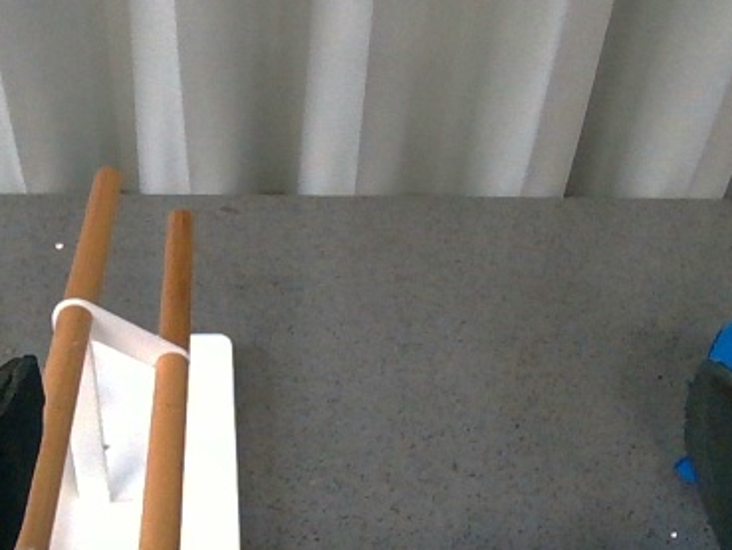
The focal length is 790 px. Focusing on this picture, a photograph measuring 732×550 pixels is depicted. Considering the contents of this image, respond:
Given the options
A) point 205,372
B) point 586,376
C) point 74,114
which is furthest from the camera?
point 74,114

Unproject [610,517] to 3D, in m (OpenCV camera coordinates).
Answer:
(0.129, 0.129, 0.446)

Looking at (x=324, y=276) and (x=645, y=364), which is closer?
(x=645, y=364)

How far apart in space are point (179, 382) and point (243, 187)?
38.8cm

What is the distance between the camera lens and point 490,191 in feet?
2.406

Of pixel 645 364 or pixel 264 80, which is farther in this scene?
pixel 264 80

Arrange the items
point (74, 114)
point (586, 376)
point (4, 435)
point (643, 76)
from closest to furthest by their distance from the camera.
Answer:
point (4, 435) → point (586, 376) → point (74, 114) → point (643, 76)

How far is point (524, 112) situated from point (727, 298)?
8.37 inches

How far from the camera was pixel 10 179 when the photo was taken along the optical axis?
644 millimetres

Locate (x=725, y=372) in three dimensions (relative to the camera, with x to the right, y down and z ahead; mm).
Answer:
(43, 12, 101)

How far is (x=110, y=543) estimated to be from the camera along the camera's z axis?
0.391 meters

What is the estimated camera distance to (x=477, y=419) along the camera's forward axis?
19.49 inches

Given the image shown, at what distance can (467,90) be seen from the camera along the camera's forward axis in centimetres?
68.7

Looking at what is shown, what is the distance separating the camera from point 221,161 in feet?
2.189

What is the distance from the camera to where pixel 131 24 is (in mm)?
577

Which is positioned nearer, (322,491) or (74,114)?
(322,491)

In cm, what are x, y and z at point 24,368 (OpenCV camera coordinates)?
(-4.2, 1.1, 9.4)

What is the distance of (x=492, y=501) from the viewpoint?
0.445 metres

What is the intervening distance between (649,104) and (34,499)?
0.623m

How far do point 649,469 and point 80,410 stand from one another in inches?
12.58

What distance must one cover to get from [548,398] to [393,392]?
97 millimetres

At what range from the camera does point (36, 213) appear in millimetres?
640

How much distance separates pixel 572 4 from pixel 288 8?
0.715 ft
